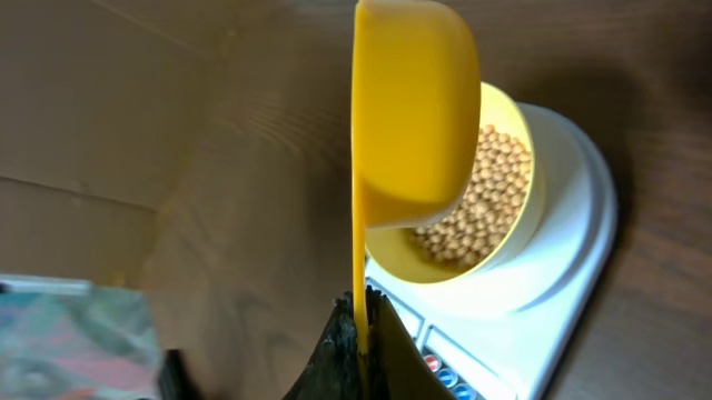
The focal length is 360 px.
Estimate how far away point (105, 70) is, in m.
0.727
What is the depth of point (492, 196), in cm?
21.2
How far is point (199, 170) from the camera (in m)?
0.762
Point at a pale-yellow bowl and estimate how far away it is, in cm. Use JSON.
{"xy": [392, 249], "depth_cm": 23.0}
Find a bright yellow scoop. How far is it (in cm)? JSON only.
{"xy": [416, 70], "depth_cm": 8.9}
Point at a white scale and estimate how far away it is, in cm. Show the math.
Location: (491, 320)
Endpoints: (432, 352), (607, 169)
Apparent span = √((607 − 432)² + (352 − 169)²) = 253 px
Real span ≈ 15.6 cm
Distance from the camera = focal length × real span ÷ apparent span = 360 × 15.6 ÷ 253 = 22.2 cm
